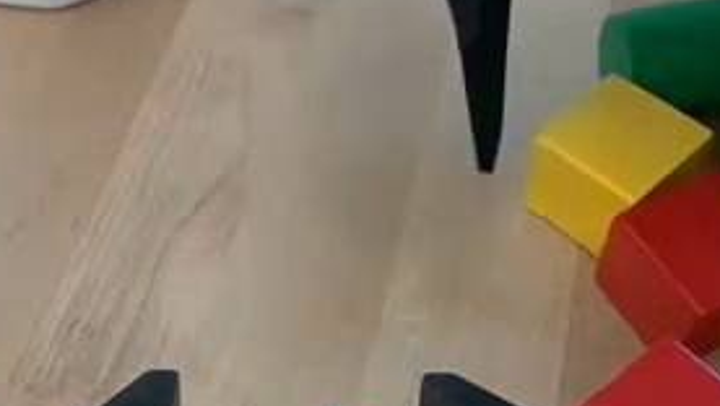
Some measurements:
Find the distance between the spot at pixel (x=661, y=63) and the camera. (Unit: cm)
23.9 centimeters
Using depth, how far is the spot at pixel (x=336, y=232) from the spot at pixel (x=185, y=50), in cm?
9.4 centimeters
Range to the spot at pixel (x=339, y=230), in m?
0.244 meters
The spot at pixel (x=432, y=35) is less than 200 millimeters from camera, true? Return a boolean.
false
